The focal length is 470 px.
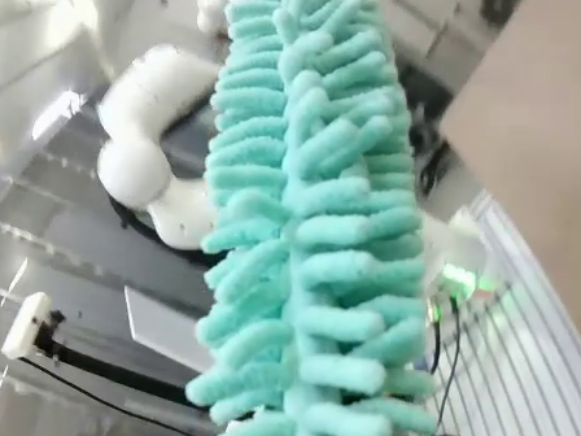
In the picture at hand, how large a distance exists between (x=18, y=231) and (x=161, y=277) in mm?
1163

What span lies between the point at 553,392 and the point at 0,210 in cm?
346.6

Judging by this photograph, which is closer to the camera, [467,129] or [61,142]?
[467,129]

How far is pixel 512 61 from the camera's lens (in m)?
0.795

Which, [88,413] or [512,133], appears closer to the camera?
[512,133]

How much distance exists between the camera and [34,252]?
9.664ft

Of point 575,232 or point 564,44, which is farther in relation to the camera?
point 564,44

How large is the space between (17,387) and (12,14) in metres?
2.226

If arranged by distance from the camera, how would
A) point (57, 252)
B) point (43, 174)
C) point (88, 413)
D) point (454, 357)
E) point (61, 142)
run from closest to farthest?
point (454, 357)
point (88, 413)
point (57, 252)
point (43, 174)
point (61, 142)

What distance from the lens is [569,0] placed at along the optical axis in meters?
0.683

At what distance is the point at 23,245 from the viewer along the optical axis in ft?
9.601

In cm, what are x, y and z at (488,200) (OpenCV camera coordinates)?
(42.6, -4.3, 94.7)

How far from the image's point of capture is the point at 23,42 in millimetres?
2660

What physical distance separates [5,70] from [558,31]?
3.072 meters

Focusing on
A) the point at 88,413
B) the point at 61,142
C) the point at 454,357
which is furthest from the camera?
the point at 61,142

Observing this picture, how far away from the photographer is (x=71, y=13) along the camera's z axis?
3254mm

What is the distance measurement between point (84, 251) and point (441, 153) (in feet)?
8.463

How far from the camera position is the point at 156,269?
3.549 metres

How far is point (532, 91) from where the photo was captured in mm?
718

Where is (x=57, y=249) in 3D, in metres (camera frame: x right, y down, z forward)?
(-1.683, 0.208, 3.091)

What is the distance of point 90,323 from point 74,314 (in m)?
0.123

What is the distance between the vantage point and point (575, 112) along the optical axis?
24.06 inches

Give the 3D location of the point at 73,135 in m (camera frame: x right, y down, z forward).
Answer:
(-2.021, -0.808, 4.025)
